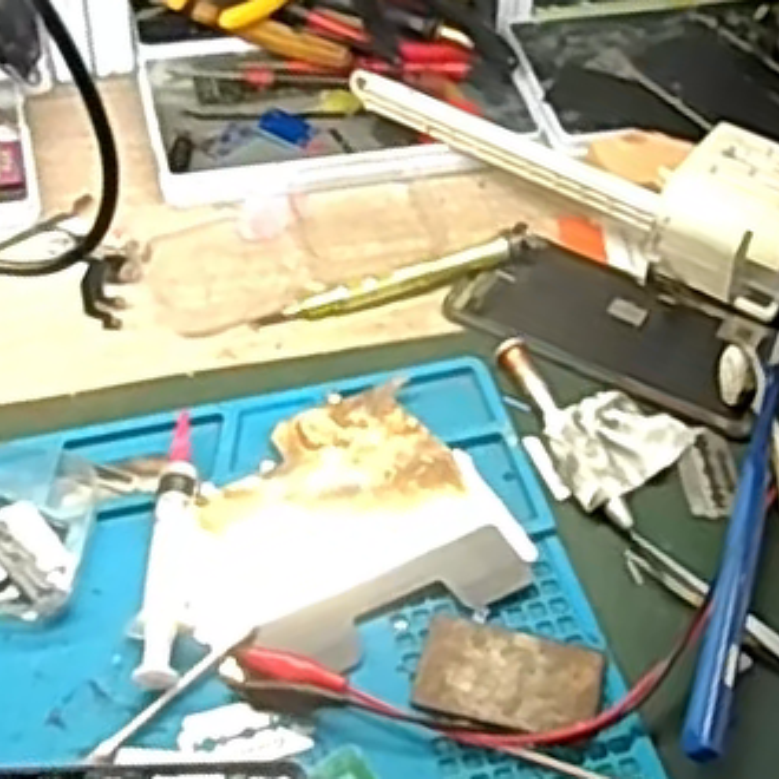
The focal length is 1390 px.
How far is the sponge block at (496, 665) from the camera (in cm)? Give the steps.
Edges: (418, 658), (602, 700)
True size ≈ 6.3 cm
Size in pixels = √((602 - 418)² + (700 - 658)²) = 189 px
Distance from the camera = focal length · true size / size in pixels = 1390 · 6.3 / 189 = 46.3 cm
